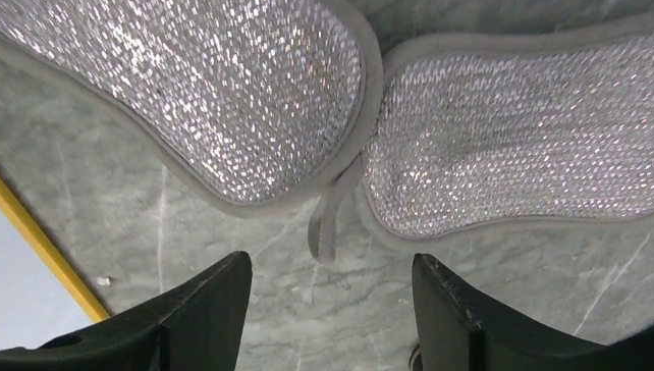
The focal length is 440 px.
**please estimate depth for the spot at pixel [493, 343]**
From where the picture was taken, the spot at pixel [493, 343] is about 6.8 cm away.

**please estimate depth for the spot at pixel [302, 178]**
From where the picture was taken, the spot at pixel [302, 178] is about 17.3 cm away.

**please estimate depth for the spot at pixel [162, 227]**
From where the picture was taken, the spot at pixel [162, 227] is about 20.7 cm away.

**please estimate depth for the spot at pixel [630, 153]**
From where the picture was taken, the spot at pixel [630, 153] is about 17.0 cm away.

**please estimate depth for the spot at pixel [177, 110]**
From where the picture was taken, the spot at pixel [177, 110] is about 16.8 cm away.

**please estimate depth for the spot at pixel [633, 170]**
From where the picture was taken, the spot at pixel [633, 170] is about 17.4 cm away.

